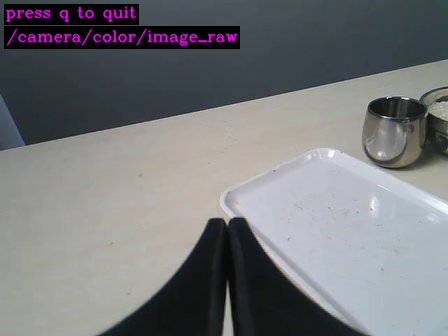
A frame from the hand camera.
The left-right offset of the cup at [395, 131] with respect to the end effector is 0.218 m to the right.
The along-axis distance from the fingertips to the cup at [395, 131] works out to 0.321 m.
